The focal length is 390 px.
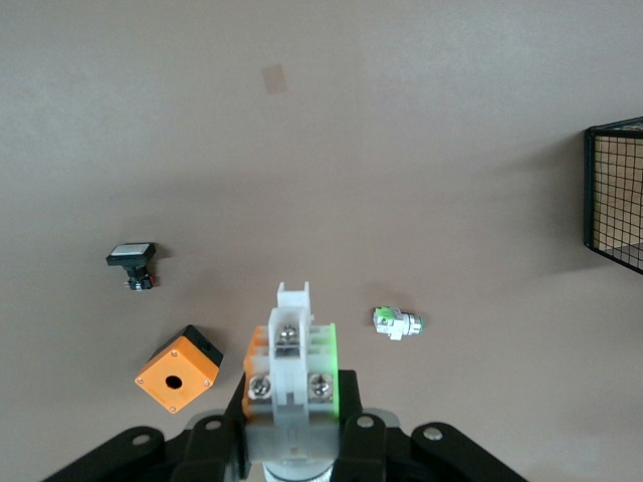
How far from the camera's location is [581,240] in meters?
0.518

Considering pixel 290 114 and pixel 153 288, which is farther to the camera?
pixel 153 288

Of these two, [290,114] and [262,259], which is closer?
[290,114]

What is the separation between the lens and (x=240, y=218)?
50.0 centimetres

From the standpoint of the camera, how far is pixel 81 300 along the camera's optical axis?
0.534 meters

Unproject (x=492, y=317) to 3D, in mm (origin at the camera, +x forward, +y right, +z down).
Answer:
(555, 240, 104)

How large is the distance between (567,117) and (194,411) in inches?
25.85

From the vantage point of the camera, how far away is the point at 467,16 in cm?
43.0

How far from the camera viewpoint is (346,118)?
0.463 meters

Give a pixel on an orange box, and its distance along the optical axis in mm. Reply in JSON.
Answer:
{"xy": [178, 368], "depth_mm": 497}

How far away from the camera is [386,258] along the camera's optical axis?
0.522 metres

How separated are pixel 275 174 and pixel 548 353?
0.476 meters

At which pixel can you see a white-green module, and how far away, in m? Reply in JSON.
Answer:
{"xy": [398, 323], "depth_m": 0.514}

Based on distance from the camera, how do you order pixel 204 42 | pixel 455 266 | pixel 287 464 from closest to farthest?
pixel 287 464 < pixel 204 42 < pixel 455 266

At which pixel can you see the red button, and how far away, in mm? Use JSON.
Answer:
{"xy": [135, 261], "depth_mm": 483}

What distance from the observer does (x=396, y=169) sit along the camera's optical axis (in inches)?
19.03

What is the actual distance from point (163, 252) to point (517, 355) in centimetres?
52.9

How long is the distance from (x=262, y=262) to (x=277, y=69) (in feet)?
0.783

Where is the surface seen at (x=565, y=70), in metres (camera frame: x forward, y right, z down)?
(0.450, 0.280, -0.204)

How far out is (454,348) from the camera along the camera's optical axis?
22.47 inches
